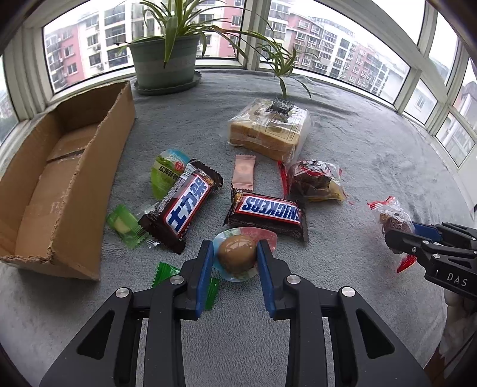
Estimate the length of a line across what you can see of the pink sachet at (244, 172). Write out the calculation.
Real size ≈ 2.1 cm
Edges: (233, 171), (253, 173)
Size in pixels = √((253 - 233)² + (173 - 171)²) = 20 px
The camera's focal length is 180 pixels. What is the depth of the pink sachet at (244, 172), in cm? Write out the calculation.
Distance from the camera = focal length · real size / size in pixels = 180 · 2.1 / 20 = 18.9 cm
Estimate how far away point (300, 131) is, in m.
0.19
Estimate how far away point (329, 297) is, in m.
0.07
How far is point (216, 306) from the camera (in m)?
0.12
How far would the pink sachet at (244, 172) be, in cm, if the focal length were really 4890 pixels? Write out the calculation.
Distance from the camera = focal length · real size / size in pixels = 4890 · 2.1 / 20 = 513.5 cm
